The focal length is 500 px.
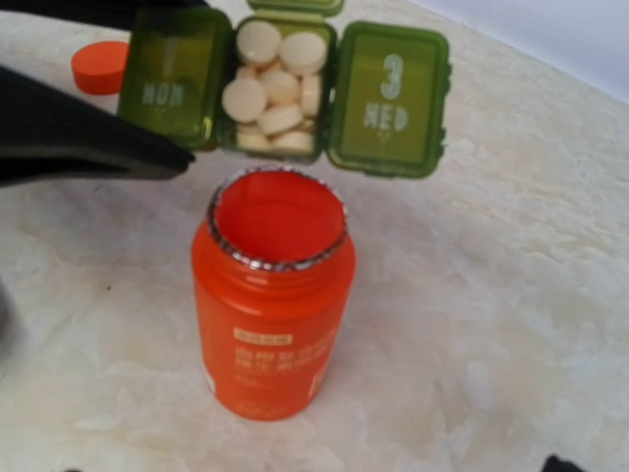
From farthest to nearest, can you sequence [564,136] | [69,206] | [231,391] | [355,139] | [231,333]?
[564,136] → [69,206] → [231,391] → [231,333] → [355,139]

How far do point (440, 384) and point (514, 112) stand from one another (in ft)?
0.860

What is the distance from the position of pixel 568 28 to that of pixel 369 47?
1.493 feet

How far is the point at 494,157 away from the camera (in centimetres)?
34.7

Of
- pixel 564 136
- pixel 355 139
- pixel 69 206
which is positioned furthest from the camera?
pixel 564 136

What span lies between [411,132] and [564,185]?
0.877 feet

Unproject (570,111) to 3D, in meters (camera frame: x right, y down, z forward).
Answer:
(0.232, -0.111, 0.409)

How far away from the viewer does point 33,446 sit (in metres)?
0.184

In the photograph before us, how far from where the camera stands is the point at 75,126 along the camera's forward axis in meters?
0.101

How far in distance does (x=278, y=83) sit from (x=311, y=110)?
0.44 inches

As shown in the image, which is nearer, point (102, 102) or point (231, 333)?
point (231, 333)

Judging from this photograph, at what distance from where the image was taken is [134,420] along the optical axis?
19.9cm

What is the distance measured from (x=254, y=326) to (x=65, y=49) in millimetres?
352

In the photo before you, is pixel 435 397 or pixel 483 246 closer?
pixel 435 397

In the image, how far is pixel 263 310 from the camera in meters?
0.143

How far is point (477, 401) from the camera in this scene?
0.223 m

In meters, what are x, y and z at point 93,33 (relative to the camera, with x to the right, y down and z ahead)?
(-0.189, -0.177, 0.401)

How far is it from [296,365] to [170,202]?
0.494 ft

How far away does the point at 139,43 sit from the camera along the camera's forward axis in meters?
0.131

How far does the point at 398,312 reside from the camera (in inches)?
9.92

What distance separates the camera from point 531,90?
1.384 feet

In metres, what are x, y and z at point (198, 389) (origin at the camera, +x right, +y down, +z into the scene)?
(-0.049, 0.067, 0.212)

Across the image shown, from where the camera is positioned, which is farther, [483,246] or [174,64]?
[483,246]
